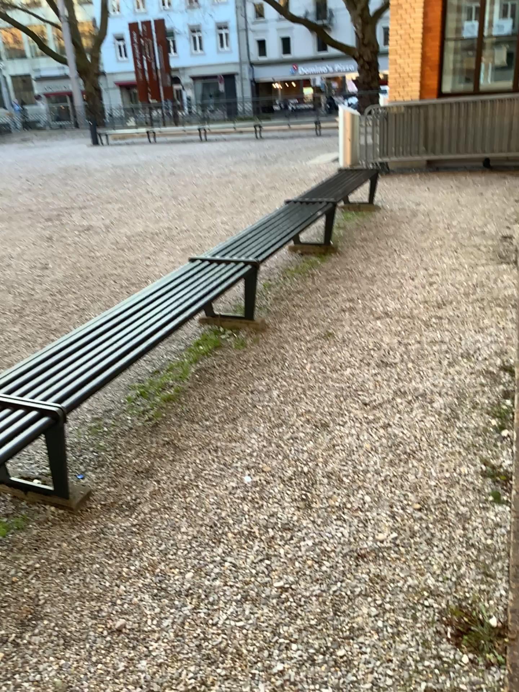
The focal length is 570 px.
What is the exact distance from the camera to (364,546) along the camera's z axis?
2.08 metres

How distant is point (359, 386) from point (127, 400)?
129 cm

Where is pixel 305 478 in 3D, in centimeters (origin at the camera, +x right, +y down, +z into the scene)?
(20, 61, 247)

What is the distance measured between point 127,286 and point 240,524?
10.1ft

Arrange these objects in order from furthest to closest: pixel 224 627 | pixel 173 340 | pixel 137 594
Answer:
pixel 173 340, pixel 137 594, pixel 224 627

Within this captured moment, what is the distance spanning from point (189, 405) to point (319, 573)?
4.45ft

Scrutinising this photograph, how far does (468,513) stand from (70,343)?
191 cm

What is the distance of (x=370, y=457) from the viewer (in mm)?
2566

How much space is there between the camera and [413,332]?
3732mm

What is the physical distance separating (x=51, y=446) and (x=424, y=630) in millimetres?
1532

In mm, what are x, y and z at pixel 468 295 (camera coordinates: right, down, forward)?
(1563, -327, 4262)

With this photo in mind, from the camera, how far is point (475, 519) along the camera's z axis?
7.15 feet

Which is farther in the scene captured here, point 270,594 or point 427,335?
point 427,335

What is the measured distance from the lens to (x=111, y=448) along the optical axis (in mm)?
2791

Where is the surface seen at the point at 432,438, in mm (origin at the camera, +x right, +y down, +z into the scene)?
(812, 464, 2660)

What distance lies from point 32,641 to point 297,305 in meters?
3.00

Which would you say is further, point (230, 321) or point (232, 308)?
point (232, 308)

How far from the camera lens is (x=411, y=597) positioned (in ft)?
6.14

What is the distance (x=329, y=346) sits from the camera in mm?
3652

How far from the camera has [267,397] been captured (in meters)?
3.12

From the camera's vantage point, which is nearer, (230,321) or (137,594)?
(137,594)

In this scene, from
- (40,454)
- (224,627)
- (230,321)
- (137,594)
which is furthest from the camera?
(230,321)

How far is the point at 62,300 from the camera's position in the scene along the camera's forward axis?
15.5 ft
